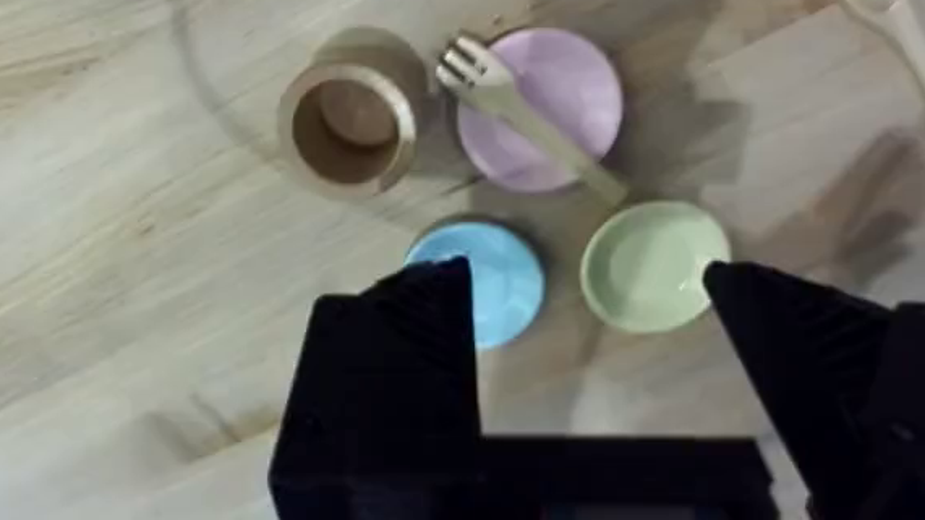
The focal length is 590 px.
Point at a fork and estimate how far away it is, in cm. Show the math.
Location: (473, 73)
Endpoints: (446, 50), (622, 201)
Apparent size = sqrt((622 - 446)^2 + (201 - 50)^2) = 232 px
Physical size ≈ 11.2 cm
Depth = focal length * physical size / apparent size = 590 * 11.2 / 232 = 28.5 cm
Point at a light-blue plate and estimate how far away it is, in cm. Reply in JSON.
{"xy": [481, 242], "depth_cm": 31.6}
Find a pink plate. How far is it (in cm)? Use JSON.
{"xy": [564, 72], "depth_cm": 28.0}
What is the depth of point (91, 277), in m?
0.331
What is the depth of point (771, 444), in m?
0.380
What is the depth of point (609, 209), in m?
0.315
